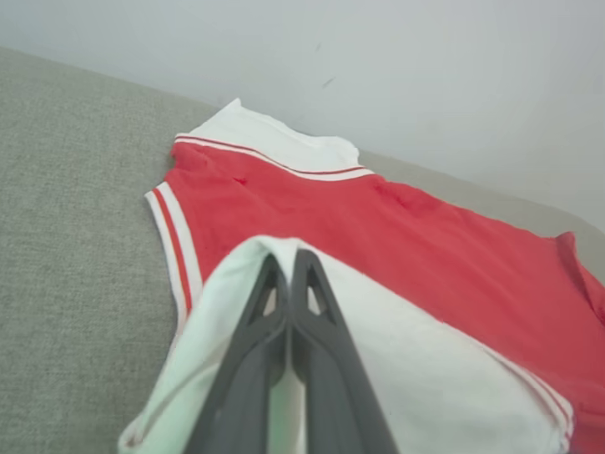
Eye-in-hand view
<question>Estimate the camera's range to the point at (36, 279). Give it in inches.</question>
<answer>6.2 in</answer>
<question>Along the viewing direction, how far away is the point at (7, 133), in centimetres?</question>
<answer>21.0 cm</answer>
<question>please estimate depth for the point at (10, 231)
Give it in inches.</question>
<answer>6.6 in</answer>
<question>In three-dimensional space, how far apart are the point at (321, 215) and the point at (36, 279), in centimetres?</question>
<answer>18.0 cm</answer>
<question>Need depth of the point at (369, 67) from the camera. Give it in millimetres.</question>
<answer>520 mm</answer>
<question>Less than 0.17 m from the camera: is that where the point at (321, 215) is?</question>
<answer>No</answer>
